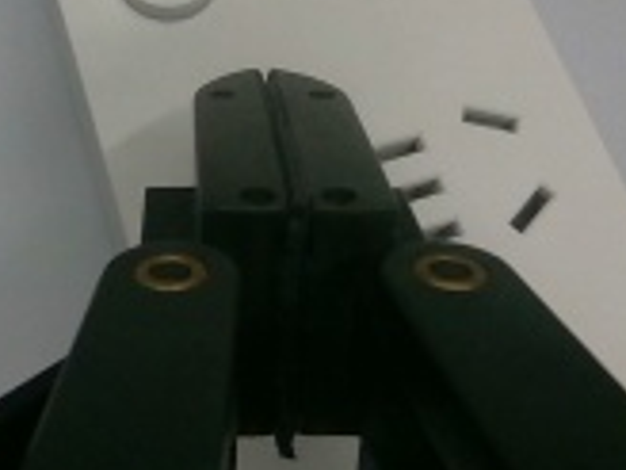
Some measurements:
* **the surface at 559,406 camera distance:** 6.6 centimeters
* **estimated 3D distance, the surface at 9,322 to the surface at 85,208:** 2.3 centimeters
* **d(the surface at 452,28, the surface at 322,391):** 6.3 centimeters
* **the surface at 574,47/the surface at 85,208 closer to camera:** The surface at 85,208
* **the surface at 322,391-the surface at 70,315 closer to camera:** The surface at 322,391
